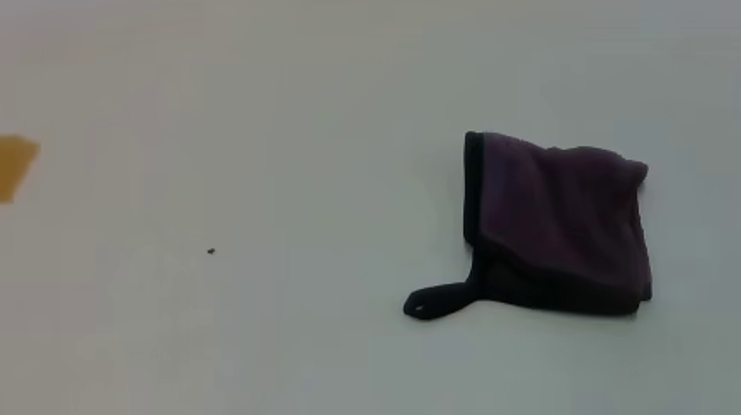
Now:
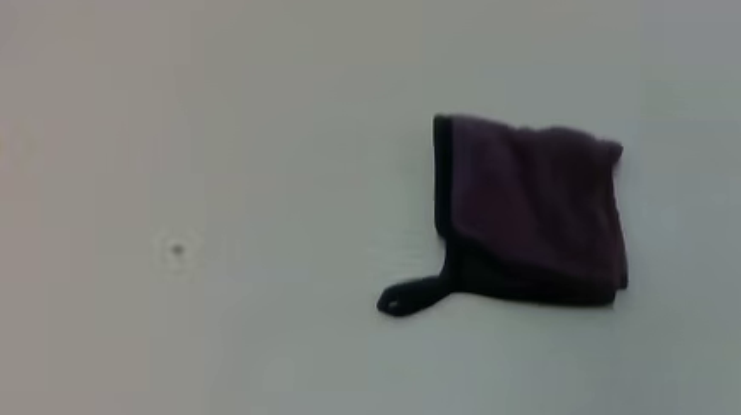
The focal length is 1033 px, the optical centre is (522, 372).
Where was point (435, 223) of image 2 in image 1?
[463, 232]
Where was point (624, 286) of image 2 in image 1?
[647, 297]
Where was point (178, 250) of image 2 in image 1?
[211, 252]
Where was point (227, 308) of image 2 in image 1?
[255, 307]
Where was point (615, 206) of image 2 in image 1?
[640, 224]
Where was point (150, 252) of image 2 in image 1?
[182, 253]
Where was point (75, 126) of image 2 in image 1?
[116, 138]
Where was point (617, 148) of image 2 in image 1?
[642, 168]
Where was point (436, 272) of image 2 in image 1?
[463, 279]
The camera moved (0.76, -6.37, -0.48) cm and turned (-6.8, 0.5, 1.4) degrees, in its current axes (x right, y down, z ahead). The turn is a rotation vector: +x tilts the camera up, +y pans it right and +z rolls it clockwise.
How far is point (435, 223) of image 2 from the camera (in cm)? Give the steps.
Match in image 1: (463, 232)
Lens distortion: small
Corrected for the turn = (463, 232) rotated by (6.8, -0.5, -1.4) degrees = (447, 106)
Disparity in y = 106 - 223 = -117 px
Pixels from centre = 106 - 372 = -266 px
Depth = (focal length × move down - pixels from centre × move ahead) / disparity = (1033 × (-6.37) - (-266) × (-0.48)) / (-117) = (-6580.21 - 127.68) / (-117) = -6707.89 / (-117) = 57.3 cm
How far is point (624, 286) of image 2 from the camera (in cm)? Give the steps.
Match in image 1: (647, 297)
Lens distortion: small
Corrected for the turn = (647, 297) rotated by (6.8, -0.5, -1.4) degrees = (636, 169)
Disparity in y = 169 - 286 = -117 px
Pixels from centre = 169 - 372 = -203 px
Depth = (focal length × move down - pixels from centre × move ahead) / disparity = (1033 × (-6.37) - (-203) × (-0.48)) / (-117) = (-6580.21 - 97.44) / (-117) = -6677.65 / (-117) = 57.1 cm
